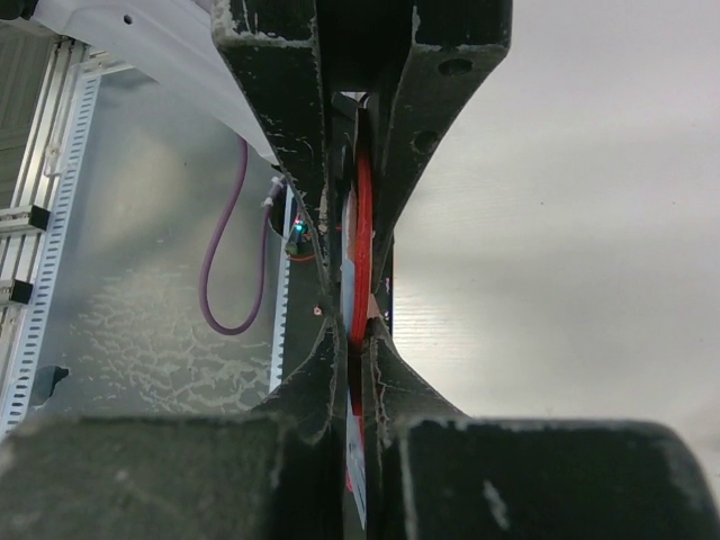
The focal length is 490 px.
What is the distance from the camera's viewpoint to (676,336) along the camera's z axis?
0.408 meters

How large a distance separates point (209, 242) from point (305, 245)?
0.134 metres

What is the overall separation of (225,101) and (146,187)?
0.340m

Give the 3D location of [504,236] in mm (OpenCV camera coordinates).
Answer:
(143, -33, 480)

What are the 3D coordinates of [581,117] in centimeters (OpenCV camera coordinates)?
(22.4, -15.4, 49.0)

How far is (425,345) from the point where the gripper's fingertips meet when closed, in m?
0.335

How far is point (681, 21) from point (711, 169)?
0.166 metres

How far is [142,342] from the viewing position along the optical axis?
1.897 feet

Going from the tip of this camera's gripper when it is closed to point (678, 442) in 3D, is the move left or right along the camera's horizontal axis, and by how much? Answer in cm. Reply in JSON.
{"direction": "right", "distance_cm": 2.3}

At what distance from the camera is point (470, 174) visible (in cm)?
51.0

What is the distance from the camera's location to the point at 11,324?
0.652 metres

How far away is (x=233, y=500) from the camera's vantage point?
0.031 meters

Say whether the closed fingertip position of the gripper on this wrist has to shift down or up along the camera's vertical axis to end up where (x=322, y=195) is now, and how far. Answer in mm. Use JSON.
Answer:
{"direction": "up", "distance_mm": 41}

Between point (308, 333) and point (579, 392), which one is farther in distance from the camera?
point (308, 333)

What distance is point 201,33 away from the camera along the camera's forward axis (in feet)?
1.131

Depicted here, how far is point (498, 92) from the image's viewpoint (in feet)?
1.729

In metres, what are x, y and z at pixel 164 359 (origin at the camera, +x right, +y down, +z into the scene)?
(-0.225, 0.103, 0.561)

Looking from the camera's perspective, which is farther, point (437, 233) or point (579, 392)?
point (437, 233)

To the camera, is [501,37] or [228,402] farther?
[228,402]

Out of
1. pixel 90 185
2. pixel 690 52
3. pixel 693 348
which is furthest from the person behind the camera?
pixel 90 185

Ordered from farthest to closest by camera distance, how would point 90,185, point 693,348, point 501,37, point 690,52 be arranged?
point 90,185
point 690,52
point 693,348
point 501,37

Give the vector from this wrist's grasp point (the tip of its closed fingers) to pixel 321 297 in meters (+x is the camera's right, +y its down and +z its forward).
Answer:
(-0.040, 0.012, 0.362)

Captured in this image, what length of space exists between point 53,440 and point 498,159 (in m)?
0.516

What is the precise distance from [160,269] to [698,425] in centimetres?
57.8

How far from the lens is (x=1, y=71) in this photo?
2195mm

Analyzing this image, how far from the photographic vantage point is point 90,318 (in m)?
0.614

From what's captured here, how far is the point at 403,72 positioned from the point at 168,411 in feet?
1.719
